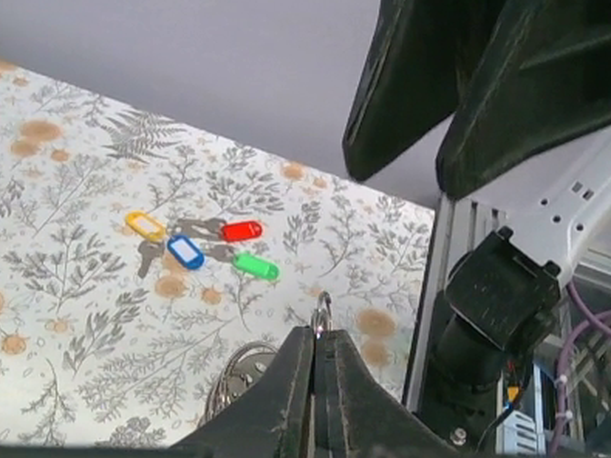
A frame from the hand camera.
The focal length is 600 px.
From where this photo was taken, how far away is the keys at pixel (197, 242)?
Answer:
Close to 63.1 cm.
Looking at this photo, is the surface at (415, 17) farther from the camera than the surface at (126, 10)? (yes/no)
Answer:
No.
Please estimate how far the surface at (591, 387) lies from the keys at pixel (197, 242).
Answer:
roughly 43.3 cm
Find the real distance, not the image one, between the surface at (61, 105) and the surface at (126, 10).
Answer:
approx 15.0 cm
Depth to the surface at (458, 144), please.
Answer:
14.0 cm.
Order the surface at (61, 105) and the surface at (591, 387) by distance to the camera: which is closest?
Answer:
The surface at (591, 387) is nearer.
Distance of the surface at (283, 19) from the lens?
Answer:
That's 75.0 cm.
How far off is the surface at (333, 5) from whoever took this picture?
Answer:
Maybe 72.5 cm.
